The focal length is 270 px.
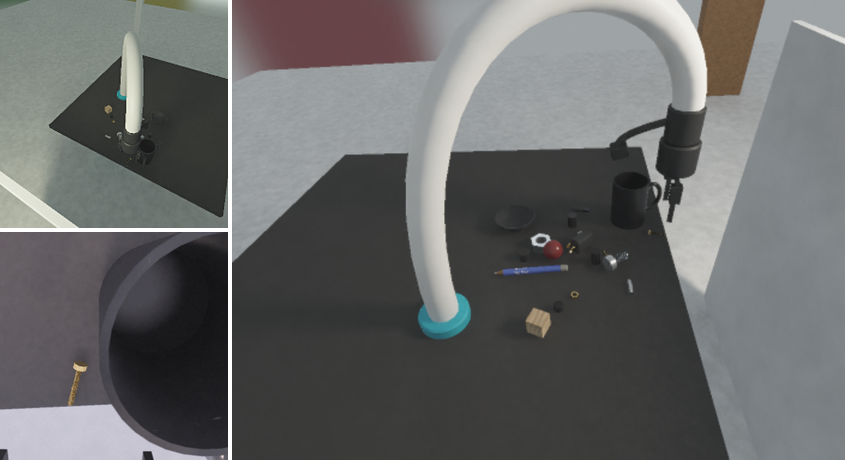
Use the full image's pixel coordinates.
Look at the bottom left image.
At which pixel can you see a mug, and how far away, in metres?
(206, 339), 0.169 metres

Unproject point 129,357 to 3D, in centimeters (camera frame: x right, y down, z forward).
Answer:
(0.9, 0.7, 16.3)

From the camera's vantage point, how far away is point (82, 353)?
0.627 ft

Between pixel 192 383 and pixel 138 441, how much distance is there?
564 millimetres

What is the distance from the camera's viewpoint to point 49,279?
0.17m

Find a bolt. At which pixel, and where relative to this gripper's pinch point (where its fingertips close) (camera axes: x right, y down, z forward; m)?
(76, 379), offset (-0.006, -0.035, 0.048)

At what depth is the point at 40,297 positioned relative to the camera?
17.7cm

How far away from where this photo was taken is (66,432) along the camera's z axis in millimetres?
702

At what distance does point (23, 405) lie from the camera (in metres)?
0.20

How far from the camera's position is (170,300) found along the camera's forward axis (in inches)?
7.04

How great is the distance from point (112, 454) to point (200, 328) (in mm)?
513

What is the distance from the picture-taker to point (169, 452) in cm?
62.3

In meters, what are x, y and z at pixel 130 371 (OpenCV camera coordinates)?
(0.008, 0.013, 0.139)

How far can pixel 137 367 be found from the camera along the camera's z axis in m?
0.15

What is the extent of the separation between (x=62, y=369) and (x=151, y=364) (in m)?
0.07
